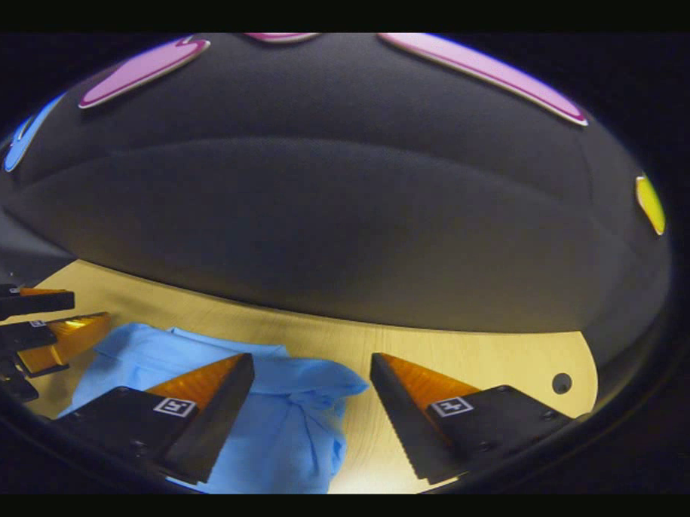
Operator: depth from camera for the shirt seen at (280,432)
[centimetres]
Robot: 15.3 cm
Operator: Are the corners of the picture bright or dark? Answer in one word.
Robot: Dark
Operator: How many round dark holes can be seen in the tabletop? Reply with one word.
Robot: One
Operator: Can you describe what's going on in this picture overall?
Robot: A wide-angle camera looks down past black and orange gripper jaws at a light wood surface with a crumpled blue cloth on it. Another similar gripper reaches in from the left. Behind the surface is a large dark panel or fabric with pink, blue and yellow shapes on it.
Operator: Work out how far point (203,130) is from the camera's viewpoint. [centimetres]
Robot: 11.5 cm
